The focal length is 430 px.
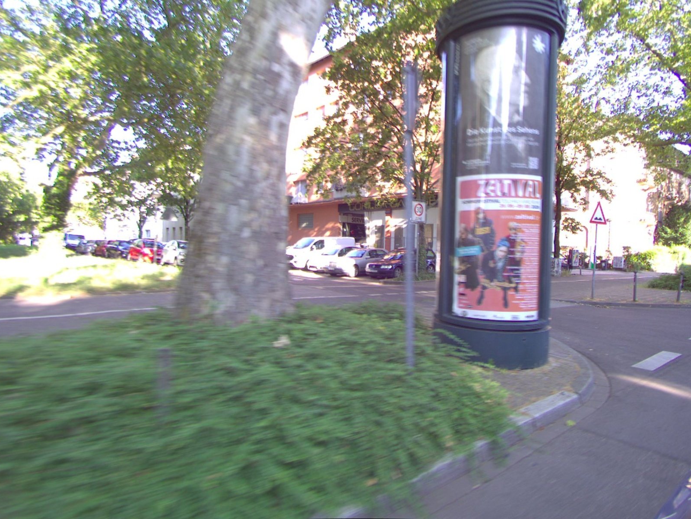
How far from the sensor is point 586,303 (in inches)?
497

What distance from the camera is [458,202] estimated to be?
5.34 meters

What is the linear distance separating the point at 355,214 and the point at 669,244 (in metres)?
37.9

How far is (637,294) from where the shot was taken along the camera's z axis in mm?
14085

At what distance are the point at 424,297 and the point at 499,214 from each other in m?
2.70

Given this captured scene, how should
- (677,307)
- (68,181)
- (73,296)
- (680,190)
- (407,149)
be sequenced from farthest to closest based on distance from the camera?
(680,190)
(68,181)
(677,307)
(73,296)
(407,149)

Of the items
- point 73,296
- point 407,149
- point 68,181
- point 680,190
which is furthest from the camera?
point 680,190

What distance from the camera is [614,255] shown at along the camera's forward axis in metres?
37.3

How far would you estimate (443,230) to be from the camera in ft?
18.3

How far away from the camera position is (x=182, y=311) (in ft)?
13.7

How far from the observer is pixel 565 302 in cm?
1260

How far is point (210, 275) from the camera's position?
402cm

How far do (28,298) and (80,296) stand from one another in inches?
38.5

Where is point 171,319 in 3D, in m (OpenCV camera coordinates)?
(-1.68, 0.55, 4.22)

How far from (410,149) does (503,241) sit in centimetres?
216

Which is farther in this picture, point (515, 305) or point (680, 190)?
point (680, 190)

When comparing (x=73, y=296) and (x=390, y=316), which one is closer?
(x=390, y=316)

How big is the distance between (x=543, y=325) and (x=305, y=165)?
1059cm

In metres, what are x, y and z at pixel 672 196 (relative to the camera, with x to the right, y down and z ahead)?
(39.23, -7.27, 49.86)

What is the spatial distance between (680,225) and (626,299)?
142 feet

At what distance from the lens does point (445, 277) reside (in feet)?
18.1

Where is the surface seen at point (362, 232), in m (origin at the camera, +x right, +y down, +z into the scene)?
(1.43, -2.20, 36.09)
